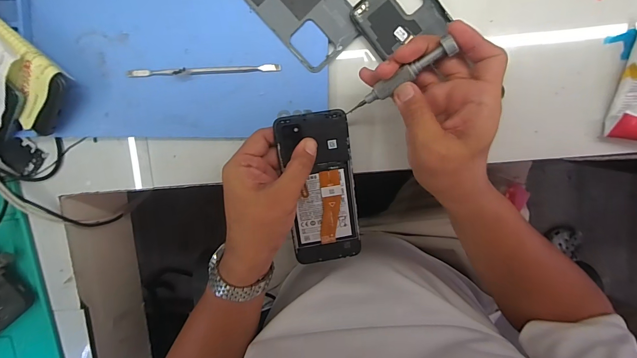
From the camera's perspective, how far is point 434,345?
292mm

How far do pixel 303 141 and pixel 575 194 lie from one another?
1.154m

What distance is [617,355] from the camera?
28.6 cm

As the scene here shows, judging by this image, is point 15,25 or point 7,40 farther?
point 15,25

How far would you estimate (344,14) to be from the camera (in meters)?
0.326

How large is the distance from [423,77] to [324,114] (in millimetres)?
96

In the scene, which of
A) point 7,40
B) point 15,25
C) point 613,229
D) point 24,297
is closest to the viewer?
point 7,40

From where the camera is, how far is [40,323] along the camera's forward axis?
1.264 feet

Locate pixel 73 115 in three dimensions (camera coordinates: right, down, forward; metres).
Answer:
(-0.253, -0.066, 0.337)

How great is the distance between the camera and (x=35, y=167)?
14.35 inches

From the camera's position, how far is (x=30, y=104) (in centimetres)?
32.2

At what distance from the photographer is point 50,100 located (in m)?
0.321

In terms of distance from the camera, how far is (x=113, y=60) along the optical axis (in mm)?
337

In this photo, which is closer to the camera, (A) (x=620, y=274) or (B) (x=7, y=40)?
(B) (x=7, y=40)

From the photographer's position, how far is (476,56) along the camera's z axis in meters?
0.259

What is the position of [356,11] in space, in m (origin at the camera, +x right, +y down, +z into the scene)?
(0.038, -0.166, 0.325)

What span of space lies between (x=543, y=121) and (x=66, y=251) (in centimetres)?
54.6

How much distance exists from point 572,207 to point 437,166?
3.682ft

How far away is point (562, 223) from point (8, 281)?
136.9 centimetres

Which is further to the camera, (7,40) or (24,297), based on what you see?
(24,297)

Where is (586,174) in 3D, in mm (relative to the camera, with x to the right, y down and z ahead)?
(864, -15, 1052)

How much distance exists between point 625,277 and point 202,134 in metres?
1.452

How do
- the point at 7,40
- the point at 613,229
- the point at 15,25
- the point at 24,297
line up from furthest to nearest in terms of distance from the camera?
the point at 613,229 → the point at 24,297 → the point at 15,25 → the point at 7,40
